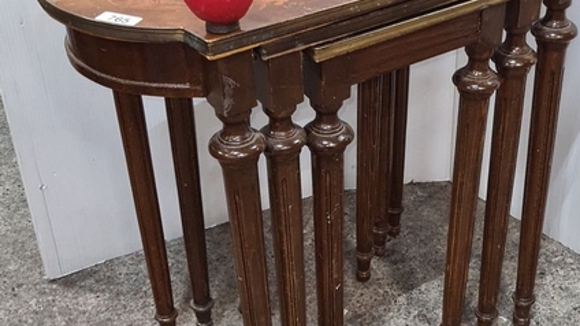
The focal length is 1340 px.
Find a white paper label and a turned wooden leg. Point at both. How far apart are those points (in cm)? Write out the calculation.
White paper label: pixel (119, 18), depth ≈ 132.3 cm
Turned wooden leg: pixel (249, 237), depth ≈ 143.0 cm
Gap in the image plane ≈ 25.3 cm
Depth gap = 143.0 - 132.3 = 10.7 cm
Distance = √(gap in the image plane² + depth gap²) = √(25.3² + 10.7²) = 27.5 cm
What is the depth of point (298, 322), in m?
1.53
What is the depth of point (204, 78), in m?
1.34
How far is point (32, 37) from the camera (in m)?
1.76
